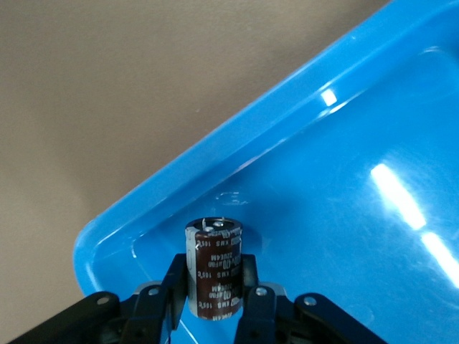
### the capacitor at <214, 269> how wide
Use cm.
It's about 2.7 centimeters across.

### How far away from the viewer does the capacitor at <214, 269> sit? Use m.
0.135 meters from the camera.

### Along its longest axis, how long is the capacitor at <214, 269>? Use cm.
Probably 5.2 centimeters.

